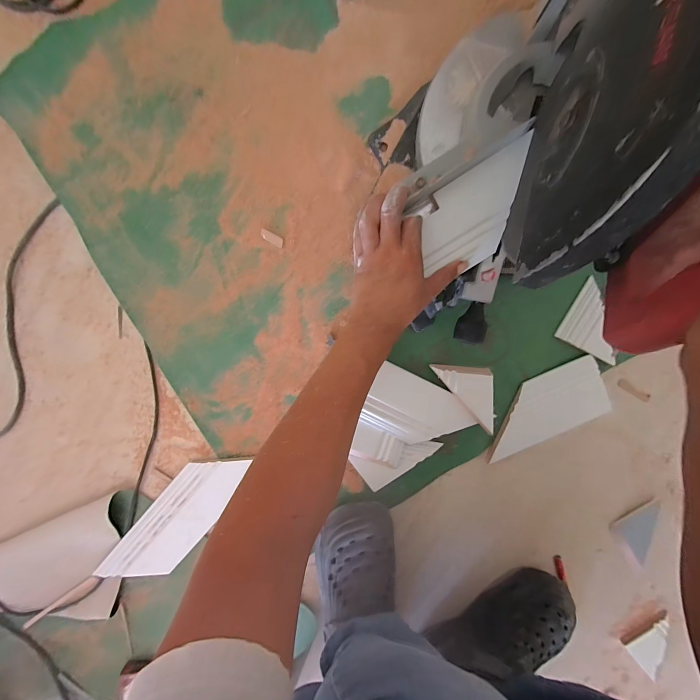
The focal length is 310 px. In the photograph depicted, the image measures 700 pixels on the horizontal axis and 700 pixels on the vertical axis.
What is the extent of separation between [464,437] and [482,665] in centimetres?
31.1

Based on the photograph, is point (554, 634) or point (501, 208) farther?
point (554, 634)

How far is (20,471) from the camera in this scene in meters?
0.510

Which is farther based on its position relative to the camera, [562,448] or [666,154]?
[562,448]

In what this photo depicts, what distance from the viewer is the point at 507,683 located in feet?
1.336

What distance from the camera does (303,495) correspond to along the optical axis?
0.259 metres

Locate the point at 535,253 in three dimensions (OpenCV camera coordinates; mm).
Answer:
(157, -81, 260)

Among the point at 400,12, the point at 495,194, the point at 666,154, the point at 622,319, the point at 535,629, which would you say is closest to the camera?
the point at 666,154

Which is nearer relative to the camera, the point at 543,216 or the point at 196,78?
the point at 543,216

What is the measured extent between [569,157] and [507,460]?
418 mm

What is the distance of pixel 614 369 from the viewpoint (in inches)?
18.79

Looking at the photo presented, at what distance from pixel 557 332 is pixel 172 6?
2.356ft

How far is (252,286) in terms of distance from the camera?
1.554 ft

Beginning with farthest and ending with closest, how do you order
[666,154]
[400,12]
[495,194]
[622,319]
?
[400,12] > [495,194] > [622,319] > [666,154]

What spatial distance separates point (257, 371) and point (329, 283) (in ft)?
0.590

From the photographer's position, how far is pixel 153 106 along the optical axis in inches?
17.24

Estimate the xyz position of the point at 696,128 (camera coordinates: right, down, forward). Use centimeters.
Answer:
(17.5, -11.2, 15.5)

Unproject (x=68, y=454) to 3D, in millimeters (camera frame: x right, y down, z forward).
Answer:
(-461, 172, 503)

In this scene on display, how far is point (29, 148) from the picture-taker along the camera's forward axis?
44.8 cm

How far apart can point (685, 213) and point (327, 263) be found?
1.213 feet

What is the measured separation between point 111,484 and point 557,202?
712mm

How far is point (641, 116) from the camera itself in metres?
0.183

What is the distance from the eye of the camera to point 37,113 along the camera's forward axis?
1.435 feet
